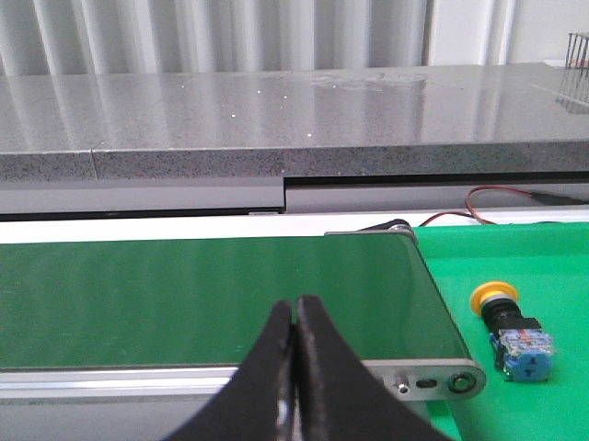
Looking through the camera, the button located at [510, 330] is about 13.1 in away.
Comparing how far the spot at pixel [470, 333] and the spot at pixel [301, 166] are from the camera, the nearer is the spot at pixel [470, 333].
The camera sees the spot at pixel [452, 265] at a depth of 18.2 in.
The range from the camera to the spot at pixel [471, 48] is 39.6 in.
Along the camera's viewing axis, the spot at pixel [543, 423] is 11.7 in out.
The spot at pixel [297, 54] has a depth from the camera of 39.0 in.
The camera sees the spot at pixel [113, 225] at a depth of 22.4 in.
